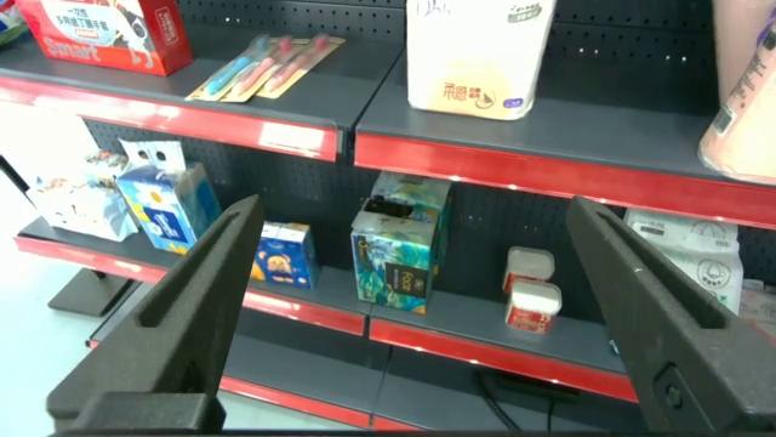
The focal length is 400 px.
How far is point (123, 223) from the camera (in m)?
0.838
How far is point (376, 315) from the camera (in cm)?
73.5
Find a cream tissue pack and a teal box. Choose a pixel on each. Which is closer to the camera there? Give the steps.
Cream tissue pack: pixel (475, 40), depth: about 44.0 cm
Teal box: pixel (171, 198), depth: about 71.3 cm
Comparison: 44.0 < 71.3
Closer: cream tissue pack
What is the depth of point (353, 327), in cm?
75.0
